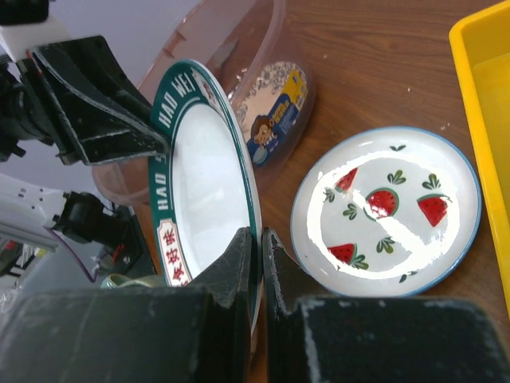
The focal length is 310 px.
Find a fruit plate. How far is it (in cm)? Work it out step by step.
Pixel: (386, 209)
Edge pixels: (292, 211), (480, 211)
Span in pixels = 480 − 292 = 188 px
True span ≈ 20.4 cm
Distance = focal length × true span ÷ span in pixels = 310 × 20.4 ÷ 188 = 33.6 cm
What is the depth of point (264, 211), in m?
0.48
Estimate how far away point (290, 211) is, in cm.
45.0
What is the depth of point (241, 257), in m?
0.10
